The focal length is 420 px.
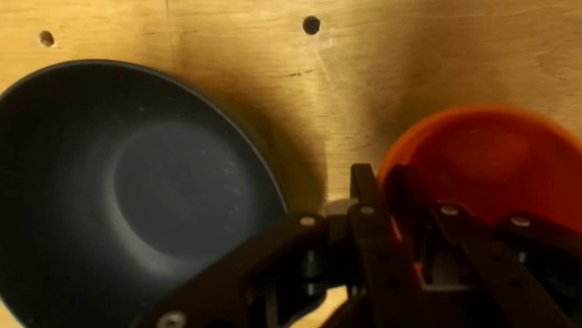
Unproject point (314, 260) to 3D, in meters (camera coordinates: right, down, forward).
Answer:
(0.007, 0.027, 0.119)

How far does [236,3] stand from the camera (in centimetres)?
22.6

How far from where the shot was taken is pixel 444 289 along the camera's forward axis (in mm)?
96

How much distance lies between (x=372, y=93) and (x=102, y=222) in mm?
186

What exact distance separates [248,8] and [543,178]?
16.7 centimetres

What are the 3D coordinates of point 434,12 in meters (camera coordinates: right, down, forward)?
(0.072, -0.076, 0.205)

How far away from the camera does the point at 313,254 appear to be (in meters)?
0.12

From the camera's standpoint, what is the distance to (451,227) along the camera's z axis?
117 mm

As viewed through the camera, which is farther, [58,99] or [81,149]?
[81,149]

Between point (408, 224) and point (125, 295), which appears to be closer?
point (408, 224)

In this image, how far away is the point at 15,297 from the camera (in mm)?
235

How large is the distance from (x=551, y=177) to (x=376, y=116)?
0.291 ft

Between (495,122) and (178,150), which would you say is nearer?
(495,122)

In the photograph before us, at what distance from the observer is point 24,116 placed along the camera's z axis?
21.2 cm

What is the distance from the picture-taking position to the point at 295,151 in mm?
244

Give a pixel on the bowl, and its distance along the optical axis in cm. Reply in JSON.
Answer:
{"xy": [56, 182], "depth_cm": 25.0}

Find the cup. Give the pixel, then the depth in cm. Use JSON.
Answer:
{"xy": [503, 165], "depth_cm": 19.0}

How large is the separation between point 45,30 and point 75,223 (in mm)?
117

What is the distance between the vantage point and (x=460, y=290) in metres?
0.10
